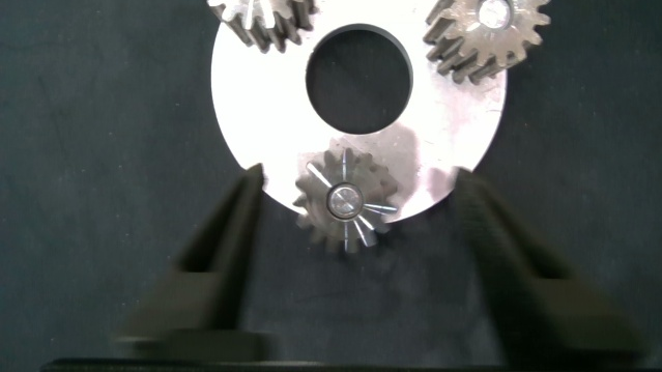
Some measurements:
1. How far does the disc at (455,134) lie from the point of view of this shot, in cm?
Approximately 15.5 centimetres.
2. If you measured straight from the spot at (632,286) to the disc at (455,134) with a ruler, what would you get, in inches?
~5.0 inches
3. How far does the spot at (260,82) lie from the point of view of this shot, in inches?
Somewhere near 6.0 inches.
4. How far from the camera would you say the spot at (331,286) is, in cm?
Its depth is about 17.2 centimetres.
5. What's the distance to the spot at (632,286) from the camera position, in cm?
That's 17.3 centimetres.
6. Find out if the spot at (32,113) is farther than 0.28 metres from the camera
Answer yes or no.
No.
